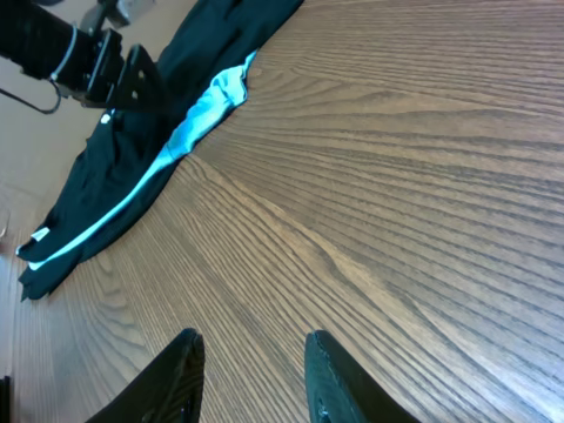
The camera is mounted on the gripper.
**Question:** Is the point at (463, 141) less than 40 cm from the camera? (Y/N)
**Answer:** Y

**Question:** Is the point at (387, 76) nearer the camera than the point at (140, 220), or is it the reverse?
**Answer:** the point at (387, 76)

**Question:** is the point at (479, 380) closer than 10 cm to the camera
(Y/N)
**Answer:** N

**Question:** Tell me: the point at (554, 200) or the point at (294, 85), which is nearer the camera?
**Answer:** the point at (554, 200)

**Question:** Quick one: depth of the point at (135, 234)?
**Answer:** 42.9 cm

